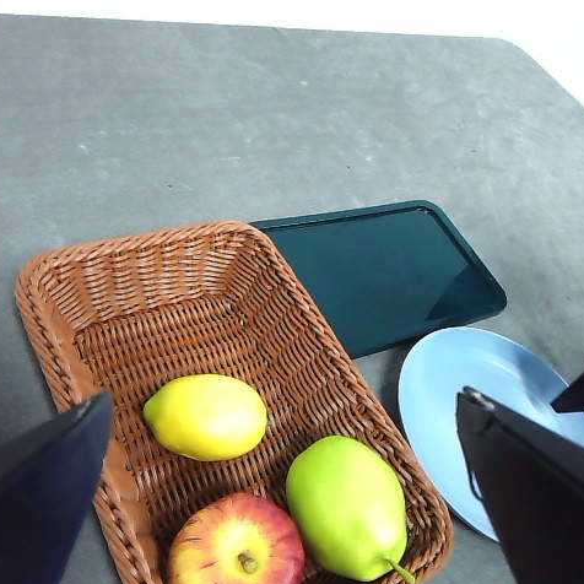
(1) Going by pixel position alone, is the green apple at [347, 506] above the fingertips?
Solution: no
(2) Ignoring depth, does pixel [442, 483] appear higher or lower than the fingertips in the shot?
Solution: lower
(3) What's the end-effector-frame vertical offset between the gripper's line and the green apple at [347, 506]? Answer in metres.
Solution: down by 0.156 m
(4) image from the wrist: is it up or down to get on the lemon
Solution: down
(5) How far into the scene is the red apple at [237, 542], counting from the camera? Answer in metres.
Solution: about 0.296 m
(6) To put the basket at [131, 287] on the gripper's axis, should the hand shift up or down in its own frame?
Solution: down
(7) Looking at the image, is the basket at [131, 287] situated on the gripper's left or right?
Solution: left
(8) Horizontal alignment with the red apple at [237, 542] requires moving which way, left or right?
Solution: left
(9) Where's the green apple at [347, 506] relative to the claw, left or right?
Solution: right
